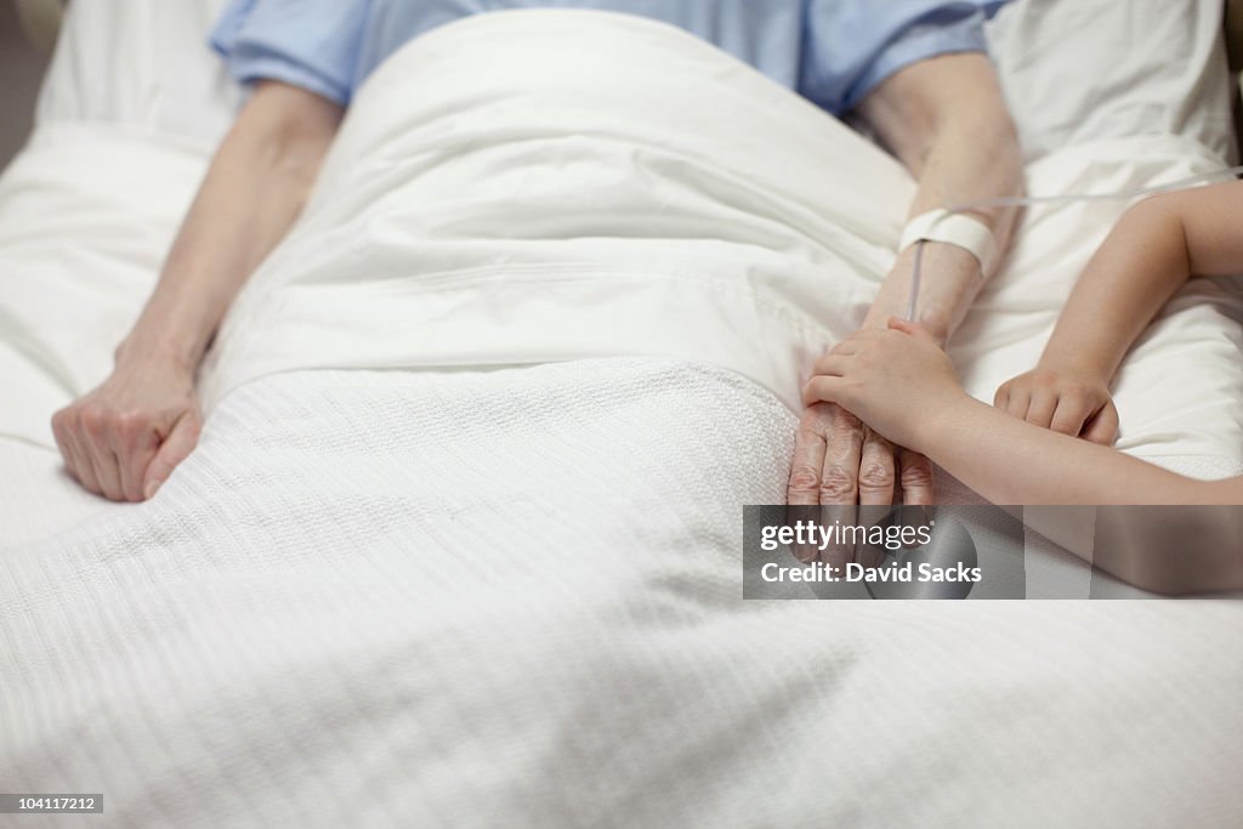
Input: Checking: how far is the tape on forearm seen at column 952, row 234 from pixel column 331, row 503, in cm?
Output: About 49.1 cm
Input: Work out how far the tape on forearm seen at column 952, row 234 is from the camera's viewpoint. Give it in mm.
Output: About 1191 mm
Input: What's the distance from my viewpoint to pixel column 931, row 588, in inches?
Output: About 39.2 in
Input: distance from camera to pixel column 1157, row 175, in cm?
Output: About 125.2 cm
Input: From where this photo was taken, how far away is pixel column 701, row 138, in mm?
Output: About 1199 mm
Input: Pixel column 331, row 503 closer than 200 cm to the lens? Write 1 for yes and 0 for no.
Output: 1
